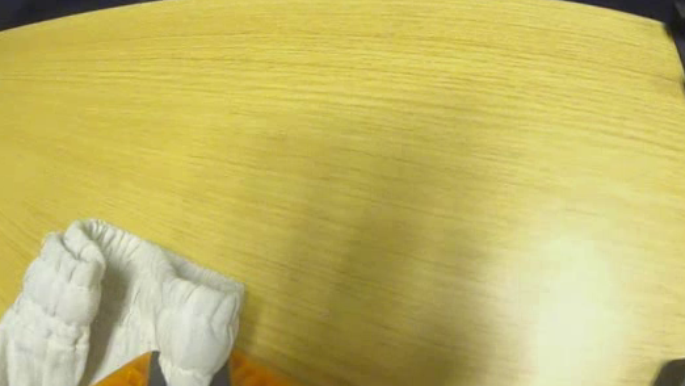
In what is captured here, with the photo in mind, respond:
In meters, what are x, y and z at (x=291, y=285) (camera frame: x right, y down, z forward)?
(-0.020, 0.044, 0.175)

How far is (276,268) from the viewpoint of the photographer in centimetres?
18.0

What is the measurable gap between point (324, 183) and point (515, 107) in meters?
0.101

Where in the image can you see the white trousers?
[25,370]

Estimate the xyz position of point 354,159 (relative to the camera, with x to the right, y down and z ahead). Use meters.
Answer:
(0.006, -0.017, 0.194)

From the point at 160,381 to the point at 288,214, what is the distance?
0.338 feet

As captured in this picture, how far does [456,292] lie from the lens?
0.160 meters

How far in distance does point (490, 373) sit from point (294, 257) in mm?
101

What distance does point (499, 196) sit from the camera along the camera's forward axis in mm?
171

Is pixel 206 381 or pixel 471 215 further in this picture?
pixel 471 215

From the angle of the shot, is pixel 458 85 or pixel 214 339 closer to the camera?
pixel 214 339

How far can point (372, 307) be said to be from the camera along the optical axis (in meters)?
0.164

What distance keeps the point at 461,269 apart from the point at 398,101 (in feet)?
0.305

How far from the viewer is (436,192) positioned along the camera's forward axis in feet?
0.585

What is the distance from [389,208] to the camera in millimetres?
180

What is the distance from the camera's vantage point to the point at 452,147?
18.5 centimetres

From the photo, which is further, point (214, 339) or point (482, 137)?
point (482, 137)

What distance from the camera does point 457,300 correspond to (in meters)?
0.158
